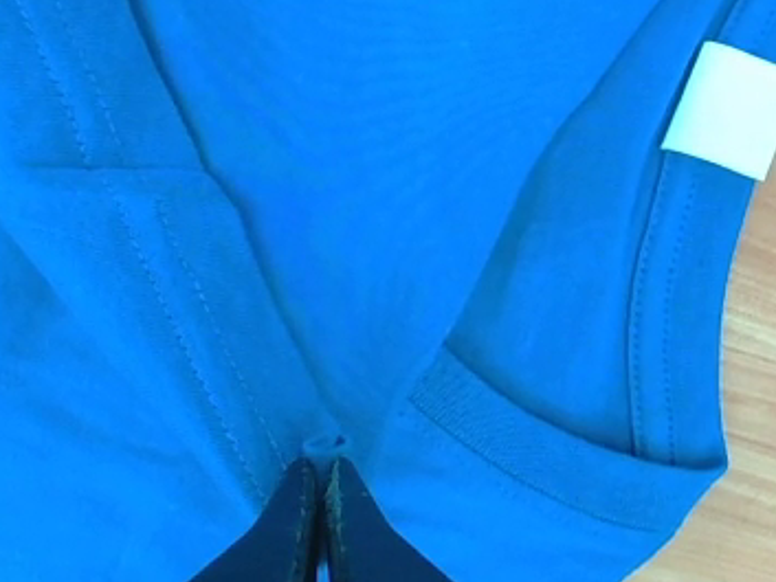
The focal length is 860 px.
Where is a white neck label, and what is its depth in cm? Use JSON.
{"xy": [733, 110], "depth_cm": 19.0}
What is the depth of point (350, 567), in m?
0.10
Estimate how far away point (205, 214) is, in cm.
18.4
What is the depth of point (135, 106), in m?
0.18
